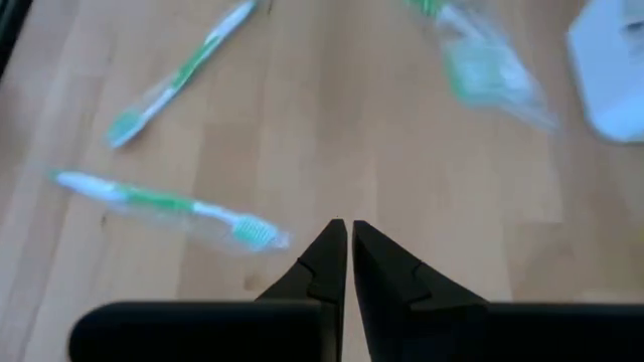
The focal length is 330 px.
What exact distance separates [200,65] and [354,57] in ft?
0.45

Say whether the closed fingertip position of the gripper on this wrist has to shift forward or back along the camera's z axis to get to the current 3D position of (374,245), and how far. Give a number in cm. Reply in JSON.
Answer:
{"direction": "back", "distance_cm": 2.4}

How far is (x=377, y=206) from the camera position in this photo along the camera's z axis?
0.810 feet

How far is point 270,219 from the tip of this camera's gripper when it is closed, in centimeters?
14.3

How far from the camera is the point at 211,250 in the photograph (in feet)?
0.78

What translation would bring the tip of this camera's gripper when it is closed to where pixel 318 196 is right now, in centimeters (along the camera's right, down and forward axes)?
(-1.2, -0.6, 14.0)

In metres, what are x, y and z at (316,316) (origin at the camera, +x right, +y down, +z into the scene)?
(0.000, 0.014, 0.034)

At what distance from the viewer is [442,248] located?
0.777 feet

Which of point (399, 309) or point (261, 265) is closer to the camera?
point (399, 309)

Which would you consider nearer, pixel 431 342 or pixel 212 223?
pixel 431 342

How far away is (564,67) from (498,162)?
11.6 cm

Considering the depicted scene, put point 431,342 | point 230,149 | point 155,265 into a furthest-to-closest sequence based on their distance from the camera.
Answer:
1. point 230,149
2. point 155,265
3. point 431,342

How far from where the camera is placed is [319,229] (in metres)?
0.24

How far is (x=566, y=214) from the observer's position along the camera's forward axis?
245mm

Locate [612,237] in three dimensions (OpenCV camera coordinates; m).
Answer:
(0.216, 0.043, 0.239)

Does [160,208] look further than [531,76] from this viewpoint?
No

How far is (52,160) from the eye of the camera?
0.847ft

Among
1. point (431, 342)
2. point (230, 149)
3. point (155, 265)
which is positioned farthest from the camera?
point (230, 149)

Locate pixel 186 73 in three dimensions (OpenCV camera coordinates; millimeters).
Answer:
(-116, -92, 282)

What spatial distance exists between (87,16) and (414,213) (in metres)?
0.35

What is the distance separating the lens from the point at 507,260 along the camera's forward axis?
0.768 ft

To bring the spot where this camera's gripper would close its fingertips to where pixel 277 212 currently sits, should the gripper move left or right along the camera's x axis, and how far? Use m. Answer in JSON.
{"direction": "left", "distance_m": 0.043}

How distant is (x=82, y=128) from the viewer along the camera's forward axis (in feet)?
0.88

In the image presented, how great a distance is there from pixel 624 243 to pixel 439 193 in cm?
13.8

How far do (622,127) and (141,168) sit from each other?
1.224 feet

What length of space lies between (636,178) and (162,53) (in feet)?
1.33

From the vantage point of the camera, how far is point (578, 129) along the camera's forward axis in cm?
26.7
